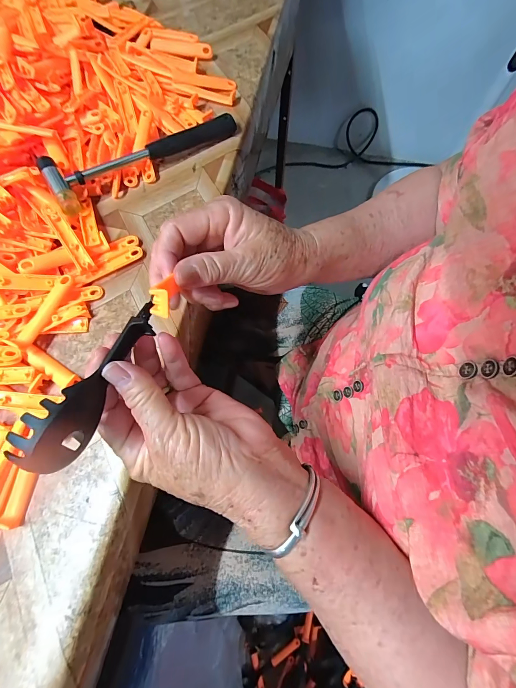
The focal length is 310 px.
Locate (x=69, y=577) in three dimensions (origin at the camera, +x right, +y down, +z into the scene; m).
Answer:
(-0.129, 0.161, 0.216)

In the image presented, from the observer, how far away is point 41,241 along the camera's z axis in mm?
294

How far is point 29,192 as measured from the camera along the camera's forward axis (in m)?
0.31

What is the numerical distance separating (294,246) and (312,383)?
7.05 inches

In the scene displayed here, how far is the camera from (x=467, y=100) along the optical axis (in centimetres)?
145.7

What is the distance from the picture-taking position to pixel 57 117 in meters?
0.33

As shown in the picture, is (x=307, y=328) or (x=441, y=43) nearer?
(x=307, y=328)

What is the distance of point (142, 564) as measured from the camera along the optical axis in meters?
0.33

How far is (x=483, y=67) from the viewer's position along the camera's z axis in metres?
1.38

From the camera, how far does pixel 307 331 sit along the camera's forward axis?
43.5 centimetres

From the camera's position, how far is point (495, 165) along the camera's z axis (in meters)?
0.19

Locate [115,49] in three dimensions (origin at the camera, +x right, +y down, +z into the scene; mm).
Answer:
(-176, -364, 389)

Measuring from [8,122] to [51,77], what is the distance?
0.08m

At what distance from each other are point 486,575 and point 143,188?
41.2 cm

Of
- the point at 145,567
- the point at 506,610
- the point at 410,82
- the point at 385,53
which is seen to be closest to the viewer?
the point at 506,610

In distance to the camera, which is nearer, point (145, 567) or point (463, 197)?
point (463, 197)

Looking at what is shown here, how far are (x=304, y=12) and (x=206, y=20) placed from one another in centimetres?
72.4

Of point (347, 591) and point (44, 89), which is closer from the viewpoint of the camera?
point (347, 591)

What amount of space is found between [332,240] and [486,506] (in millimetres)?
205

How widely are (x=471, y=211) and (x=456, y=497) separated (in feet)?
0.58

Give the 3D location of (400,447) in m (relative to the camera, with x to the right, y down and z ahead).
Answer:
(0.089, 0.065, 0.197)

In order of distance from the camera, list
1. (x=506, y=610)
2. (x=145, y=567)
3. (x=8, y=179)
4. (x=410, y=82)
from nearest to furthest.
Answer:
1. (x=506, y=610)
2. (x=8, y=179)
3. (x=145, y=567)
4. (x=410, y=82)

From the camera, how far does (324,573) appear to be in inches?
7.24
